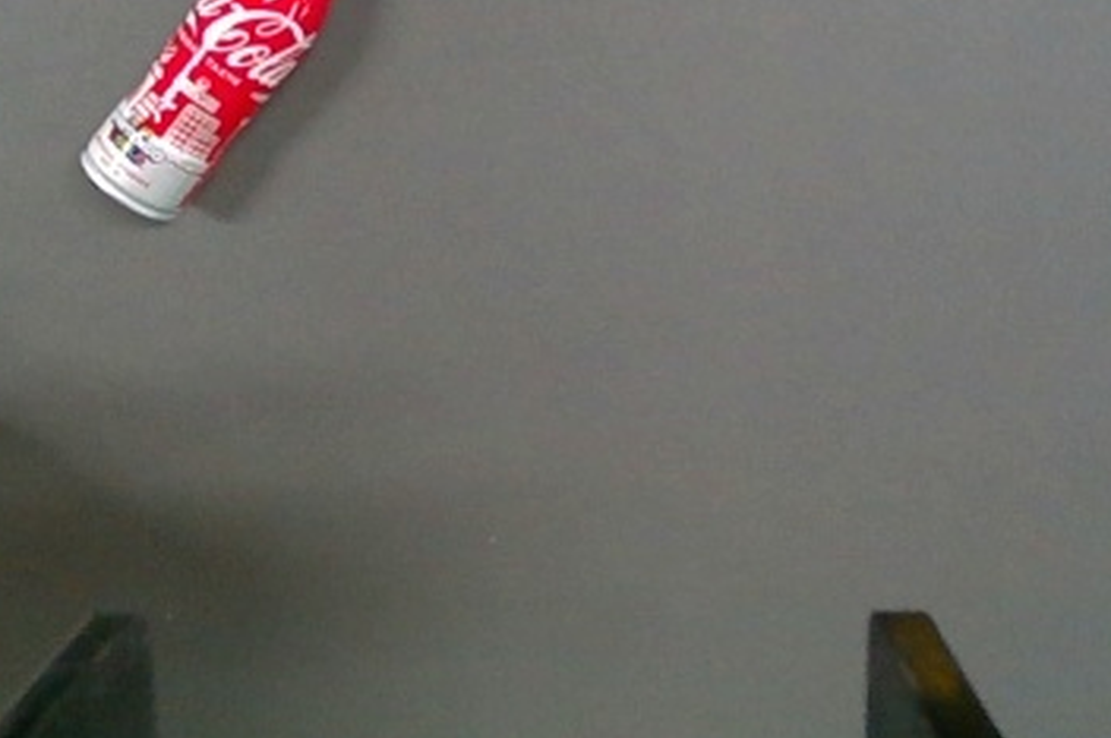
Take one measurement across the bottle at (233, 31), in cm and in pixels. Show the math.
True size ~ 5.1 cm
Edges: (195, 1), (287, 74)
Size in pixels = sqrt((287 - 195)**2 + (74 - 1)**2) = 117 px
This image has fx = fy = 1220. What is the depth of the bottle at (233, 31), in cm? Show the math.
Distance from the camera = focal length * true size / size in pixels = 1220 * 5.1 / 117 = 53.2 cm
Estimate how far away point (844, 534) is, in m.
0.639
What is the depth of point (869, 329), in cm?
62.0
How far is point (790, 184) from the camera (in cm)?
60.6
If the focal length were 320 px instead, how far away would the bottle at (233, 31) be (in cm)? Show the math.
Distance from the camera = focal length * true size / size in pixels = 320 * 5.1 / 117 = 13.9 cm
